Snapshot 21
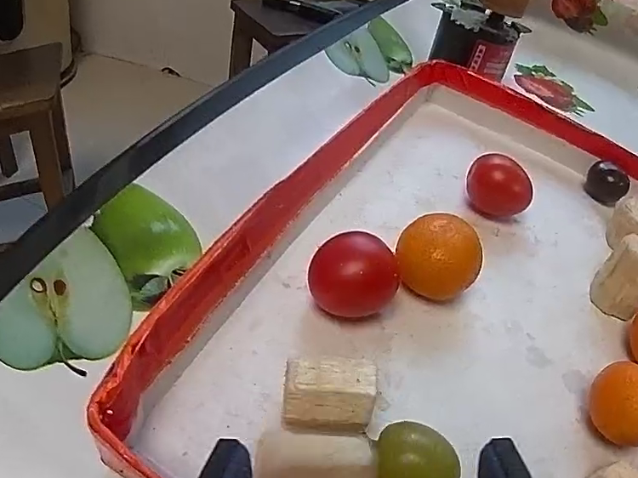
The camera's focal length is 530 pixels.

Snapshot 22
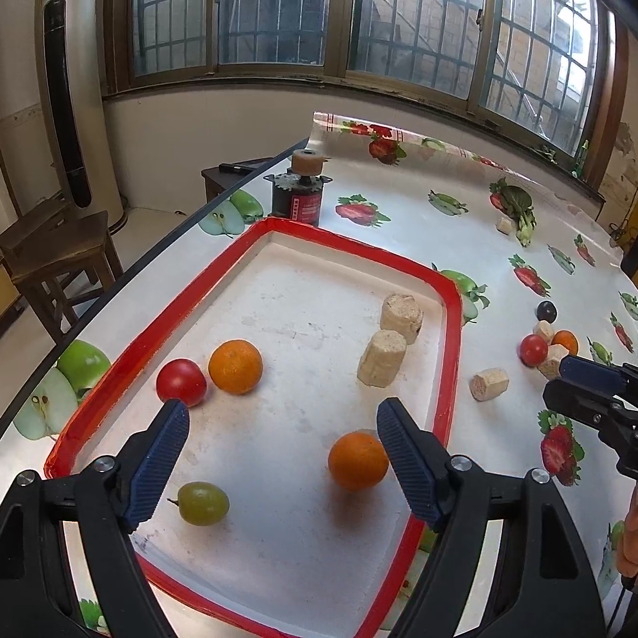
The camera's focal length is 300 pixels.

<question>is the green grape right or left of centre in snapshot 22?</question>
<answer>left</answer>
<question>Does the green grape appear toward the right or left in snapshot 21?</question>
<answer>right</answer>
